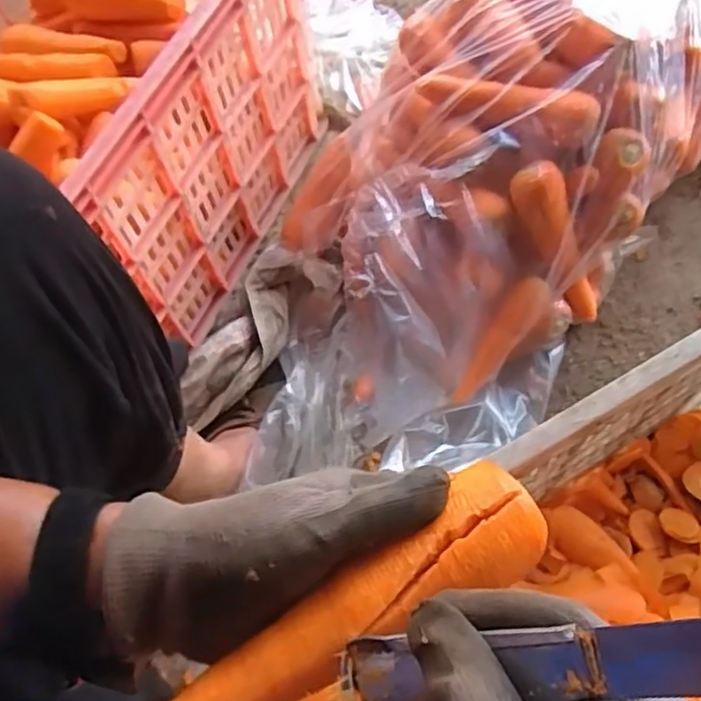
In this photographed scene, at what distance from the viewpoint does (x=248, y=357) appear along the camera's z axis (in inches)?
29.14

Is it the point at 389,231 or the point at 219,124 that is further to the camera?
the point at 219,124

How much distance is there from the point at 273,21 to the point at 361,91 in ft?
0.522

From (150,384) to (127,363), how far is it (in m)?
0.034

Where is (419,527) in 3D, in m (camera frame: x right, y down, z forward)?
(0.028, 0.071, 0.266)

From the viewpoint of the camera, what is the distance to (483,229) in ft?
2.131

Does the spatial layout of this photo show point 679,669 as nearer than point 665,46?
Yes

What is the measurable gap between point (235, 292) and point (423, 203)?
0.276 meters

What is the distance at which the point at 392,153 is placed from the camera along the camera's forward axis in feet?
2.397

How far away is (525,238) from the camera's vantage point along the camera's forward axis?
2.161 feet

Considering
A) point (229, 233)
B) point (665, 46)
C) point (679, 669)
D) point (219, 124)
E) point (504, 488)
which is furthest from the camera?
point (229, 233)

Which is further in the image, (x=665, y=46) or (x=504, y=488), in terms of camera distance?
(x=665, y=46)

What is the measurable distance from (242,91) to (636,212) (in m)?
0.407

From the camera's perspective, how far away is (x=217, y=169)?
0.742 meters

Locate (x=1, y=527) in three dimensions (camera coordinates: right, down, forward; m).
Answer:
(-0.138, 0.072, 0.274)

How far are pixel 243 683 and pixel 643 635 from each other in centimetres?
15.4

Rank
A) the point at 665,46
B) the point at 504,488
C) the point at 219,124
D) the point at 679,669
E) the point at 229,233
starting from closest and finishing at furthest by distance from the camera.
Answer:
the point at 679,669 → the point at 504,488 → the point at 665,46 → the point at 219,124 → the point at 229,233

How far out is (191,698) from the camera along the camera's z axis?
0.851 ft

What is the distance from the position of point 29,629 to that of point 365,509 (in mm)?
154

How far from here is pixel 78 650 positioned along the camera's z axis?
0.299 metres

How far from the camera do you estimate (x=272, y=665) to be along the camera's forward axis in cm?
25.9

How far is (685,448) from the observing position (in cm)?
63.2

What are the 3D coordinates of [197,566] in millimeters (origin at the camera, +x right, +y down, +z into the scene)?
(-58, 83, 258)
